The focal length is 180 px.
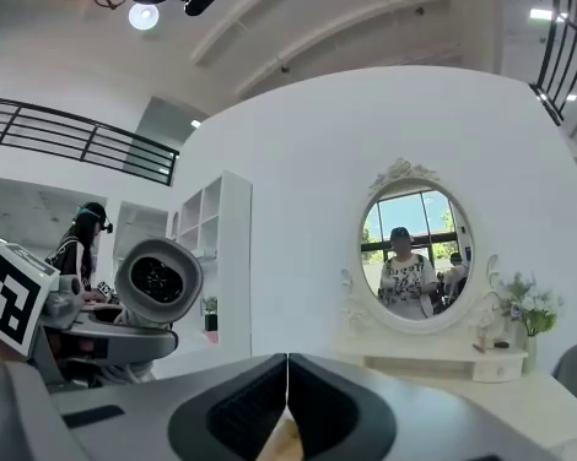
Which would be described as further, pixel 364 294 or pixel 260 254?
pixel 260 254

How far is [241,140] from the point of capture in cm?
169.5

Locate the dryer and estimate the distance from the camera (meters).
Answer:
[158, 281], 0.126 meters

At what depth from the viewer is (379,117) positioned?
0.872 meters

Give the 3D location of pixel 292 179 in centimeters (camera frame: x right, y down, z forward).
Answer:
(2.6, -31.3, 114.2)

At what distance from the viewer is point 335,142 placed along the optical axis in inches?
39.49

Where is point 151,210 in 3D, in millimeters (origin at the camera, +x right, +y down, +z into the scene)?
(-2279, -404, 2734)

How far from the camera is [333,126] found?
1.045 metres

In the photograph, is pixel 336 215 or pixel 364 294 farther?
pixel 336 215

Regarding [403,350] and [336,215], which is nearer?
[403,350]

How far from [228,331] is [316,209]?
2.865ft

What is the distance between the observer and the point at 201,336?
106.5 centimetres

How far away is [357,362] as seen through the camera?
0.548 metres

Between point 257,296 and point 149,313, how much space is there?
42.46 inches

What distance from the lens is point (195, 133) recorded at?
108.89 inches

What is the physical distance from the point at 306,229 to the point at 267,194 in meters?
0.440

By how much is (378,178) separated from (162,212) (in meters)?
3.273

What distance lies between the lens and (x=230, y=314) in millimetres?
1018
